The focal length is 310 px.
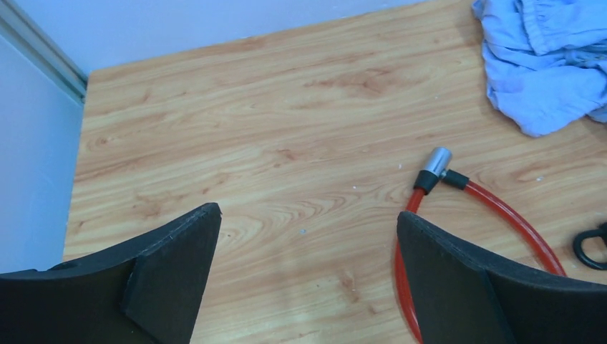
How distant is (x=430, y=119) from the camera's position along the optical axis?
16.44 inches

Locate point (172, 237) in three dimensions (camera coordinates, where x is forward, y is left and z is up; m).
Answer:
(0.100, 0.044, -0.020)

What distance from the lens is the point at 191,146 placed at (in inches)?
16.70

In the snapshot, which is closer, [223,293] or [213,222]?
[213,222]

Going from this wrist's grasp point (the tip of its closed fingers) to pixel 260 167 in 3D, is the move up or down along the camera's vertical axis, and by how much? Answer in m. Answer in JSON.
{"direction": "up", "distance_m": 0.029}

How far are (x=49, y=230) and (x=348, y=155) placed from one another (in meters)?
0.386

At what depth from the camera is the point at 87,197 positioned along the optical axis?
15.74 inches

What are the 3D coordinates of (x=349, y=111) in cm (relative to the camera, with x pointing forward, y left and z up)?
(43.3, -5.7, 8.9)

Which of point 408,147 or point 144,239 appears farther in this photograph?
point 408,147

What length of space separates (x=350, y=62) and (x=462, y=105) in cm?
17.4

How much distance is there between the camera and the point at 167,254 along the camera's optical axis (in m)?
0.096

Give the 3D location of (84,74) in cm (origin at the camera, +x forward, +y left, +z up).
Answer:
(50.4, 37.0, 16.5)

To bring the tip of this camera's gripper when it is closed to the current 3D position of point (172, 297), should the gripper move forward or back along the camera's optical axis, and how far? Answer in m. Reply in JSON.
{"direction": "back", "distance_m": 0.049}

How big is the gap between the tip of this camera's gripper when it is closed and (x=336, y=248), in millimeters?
211

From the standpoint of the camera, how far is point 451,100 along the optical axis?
0.429m

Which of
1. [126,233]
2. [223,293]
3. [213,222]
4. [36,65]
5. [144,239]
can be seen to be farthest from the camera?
[36,65]

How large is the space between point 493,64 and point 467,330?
0.454 meters

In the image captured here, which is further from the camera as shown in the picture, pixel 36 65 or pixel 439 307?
pixel 36 65

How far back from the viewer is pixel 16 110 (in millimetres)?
391

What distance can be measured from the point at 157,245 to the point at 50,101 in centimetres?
50.2

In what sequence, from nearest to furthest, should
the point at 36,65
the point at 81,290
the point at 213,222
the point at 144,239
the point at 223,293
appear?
the point at 81,290 → the point at 144,239 → the point at 213,222 → the point at 223,293 → the point at 36,65

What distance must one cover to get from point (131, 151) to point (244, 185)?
0.576 ft

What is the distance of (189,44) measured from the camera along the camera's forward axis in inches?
19.99

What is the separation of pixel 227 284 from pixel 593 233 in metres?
0.394

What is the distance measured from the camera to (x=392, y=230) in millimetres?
353

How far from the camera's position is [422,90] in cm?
44.0

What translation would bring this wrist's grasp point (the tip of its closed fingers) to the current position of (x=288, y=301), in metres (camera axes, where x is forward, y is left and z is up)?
(0.177, 0.021, -0.115)
